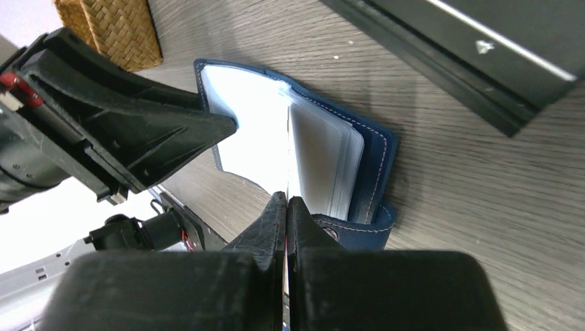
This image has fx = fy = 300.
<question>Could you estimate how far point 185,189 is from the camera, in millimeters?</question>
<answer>479 mm</answer>
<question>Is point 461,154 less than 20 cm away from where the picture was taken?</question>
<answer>Yes</answer>
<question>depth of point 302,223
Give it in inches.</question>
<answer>4 in</answer>
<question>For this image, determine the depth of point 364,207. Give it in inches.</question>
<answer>6 in</answer>
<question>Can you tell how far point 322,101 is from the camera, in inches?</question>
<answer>6 in</answer>
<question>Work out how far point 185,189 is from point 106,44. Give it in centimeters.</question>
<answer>24 cm</answer>
